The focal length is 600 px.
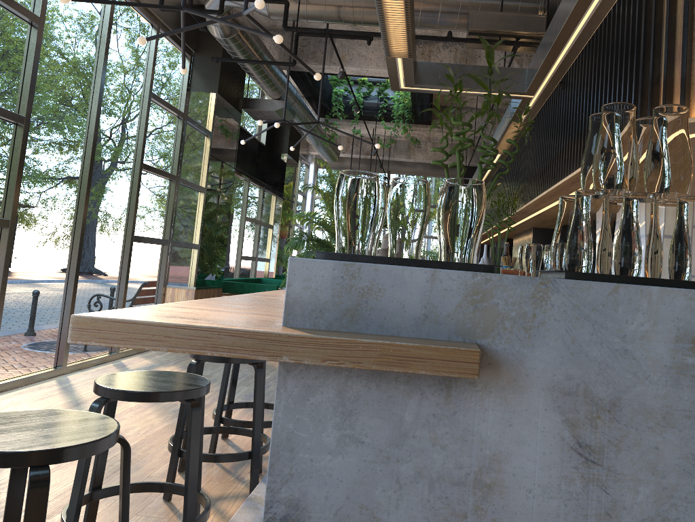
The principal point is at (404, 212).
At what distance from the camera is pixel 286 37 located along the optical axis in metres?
8.59

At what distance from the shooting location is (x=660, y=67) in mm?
3275

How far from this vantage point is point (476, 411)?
1.28 metres

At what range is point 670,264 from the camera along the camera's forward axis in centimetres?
137

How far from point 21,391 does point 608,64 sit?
510cm

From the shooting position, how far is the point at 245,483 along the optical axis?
321 cm

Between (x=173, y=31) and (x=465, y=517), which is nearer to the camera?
(x=465, y=517)

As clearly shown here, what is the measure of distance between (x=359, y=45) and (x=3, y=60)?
15.8 ft

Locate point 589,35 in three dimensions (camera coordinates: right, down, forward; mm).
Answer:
(833, -799, 2725)

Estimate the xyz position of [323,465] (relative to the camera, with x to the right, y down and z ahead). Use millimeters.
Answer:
(-172, 534, 1276)

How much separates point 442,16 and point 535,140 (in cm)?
186

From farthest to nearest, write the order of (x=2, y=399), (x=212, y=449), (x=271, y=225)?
(x=271, y=225) → (x=2, y=399) → (x=212, y=449)

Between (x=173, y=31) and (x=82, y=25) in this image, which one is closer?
(x=173, y=31)

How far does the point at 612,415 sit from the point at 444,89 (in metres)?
2.70

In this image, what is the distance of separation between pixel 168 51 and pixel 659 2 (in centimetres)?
586

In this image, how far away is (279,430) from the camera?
1.29m

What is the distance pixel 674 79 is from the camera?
10.4ft

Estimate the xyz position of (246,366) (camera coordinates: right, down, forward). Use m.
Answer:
(-1.75, 1.70, 6.68)

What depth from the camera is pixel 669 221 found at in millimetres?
1464

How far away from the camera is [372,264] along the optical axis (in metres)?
1.31

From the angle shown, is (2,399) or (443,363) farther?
(2,399)

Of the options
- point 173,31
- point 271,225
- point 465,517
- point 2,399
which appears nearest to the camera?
point 465,517

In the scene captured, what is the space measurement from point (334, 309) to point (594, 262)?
1.92 feet
